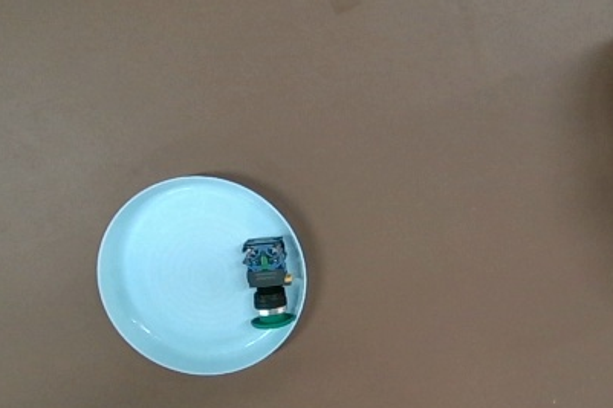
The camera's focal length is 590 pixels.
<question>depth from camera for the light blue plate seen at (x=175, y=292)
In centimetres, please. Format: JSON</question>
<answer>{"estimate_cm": 54.3}</answer>
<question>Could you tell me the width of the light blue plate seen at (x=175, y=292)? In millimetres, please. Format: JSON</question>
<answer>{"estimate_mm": 183}</answer>
